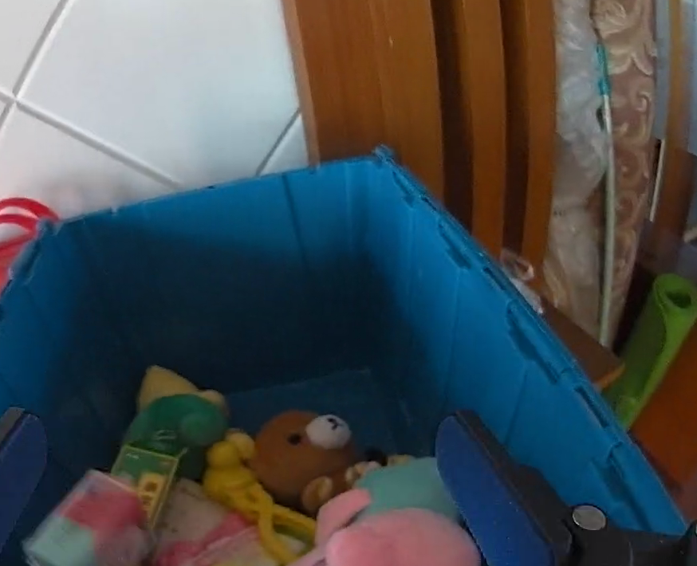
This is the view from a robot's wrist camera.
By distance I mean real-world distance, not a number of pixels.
Euclidean the spot at (273,37)–the spot at (14,278)	55.4 centimetres.
distance between the spot at (497,102) and the spot at (436,505)	68.3 centimetres.
the spot at (471,339) → the spot at (230,498) length	24.7 centimetres.
foreground pick, the spot at (497,102) vs the spot at (436,505)	The spot at (436,505).
camera-nearest of the spot at (230,498) and the spot at (364,97)	The spot at (230,498).
the spot at (273,37) depth	71.3 centimetres.
